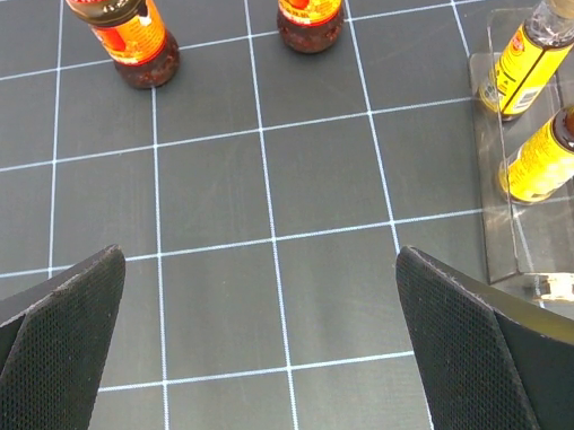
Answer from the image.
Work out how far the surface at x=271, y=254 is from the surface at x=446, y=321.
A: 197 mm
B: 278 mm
B
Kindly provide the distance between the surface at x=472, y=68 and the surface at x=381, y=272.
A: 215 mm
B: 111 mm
A
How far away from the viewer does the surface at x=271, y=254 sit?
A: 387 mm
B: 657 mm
A
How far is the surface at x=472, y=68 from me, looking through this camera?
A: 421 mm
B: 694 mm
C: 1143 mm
A
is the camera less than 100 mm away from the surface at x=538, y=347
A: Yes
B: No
A
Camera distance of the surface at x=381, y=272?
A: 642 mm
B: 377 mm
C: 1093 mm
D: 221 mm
B
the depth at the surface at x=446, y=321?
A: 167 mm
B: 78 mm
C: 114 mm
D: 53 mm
C
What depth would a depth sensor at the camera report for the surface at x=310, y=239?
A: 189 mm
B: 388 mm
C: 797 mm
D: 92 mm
B
